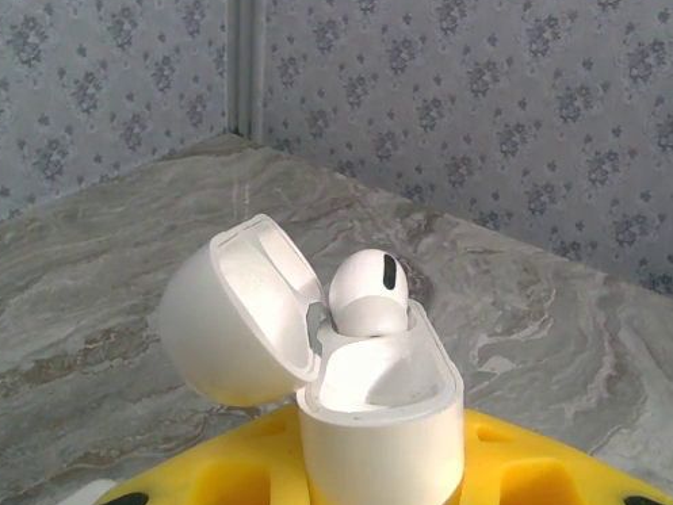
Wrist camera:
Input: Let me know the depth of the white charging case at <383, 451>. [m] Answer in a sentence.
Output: The range from the camera to the white charging case at <383, 451> is 0.060 meters.
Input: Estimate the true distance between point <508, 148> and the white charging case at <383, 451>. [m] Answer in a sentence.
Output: Going straight from point <508, 148> to the white charging case at <383, 451> covers 0.672 meters.
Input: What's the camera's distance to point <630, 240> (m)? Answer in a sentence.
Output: Measured from the camera, point <630, 240> is 0.643 meters away.
